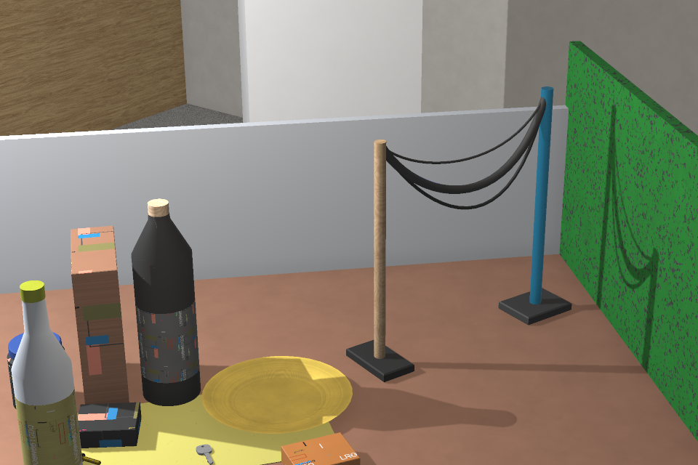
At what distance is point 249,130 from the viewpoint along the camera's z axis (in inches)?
86.06

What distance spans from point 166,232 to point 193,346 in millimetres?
186

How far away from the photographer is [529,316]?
2108 mm

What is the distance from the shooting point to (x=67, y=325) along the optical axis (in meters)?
2.12

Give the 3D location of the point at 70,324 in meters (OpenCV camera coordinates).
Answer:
(-0.472, 0.156, 2.127)

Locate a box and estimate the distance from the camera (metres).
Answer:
(109,424), 1.781 metres

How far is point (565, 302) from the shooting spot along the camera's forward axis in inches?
84.80

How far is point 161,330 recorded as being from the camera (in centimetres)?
182.9

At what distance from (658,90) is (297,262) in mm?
2384

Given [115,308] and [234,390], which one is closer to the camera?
[115,308]

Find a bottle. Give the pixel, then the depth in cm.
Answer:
[166, 311], 181.7 cm

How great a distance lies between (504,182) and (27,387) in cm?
103.2

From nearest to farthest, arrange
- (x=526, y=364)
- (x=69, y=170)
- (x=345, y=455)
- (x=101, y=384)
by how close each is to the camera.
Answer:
(x=345, y=455) < (x=101, y=384) < (x=526, y=364) < (x=69, y=170)

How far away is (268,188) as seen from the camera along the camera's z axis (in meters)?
2.23

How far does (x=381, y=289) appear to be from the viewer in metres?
1.93

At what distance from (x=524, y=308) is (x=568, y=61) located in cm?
45.7

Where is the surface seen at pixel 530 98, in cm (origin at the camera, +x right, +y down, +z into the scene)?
(67.0, -49.6, 464.4)

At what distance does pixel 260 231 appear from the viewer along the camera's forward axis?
2.27m
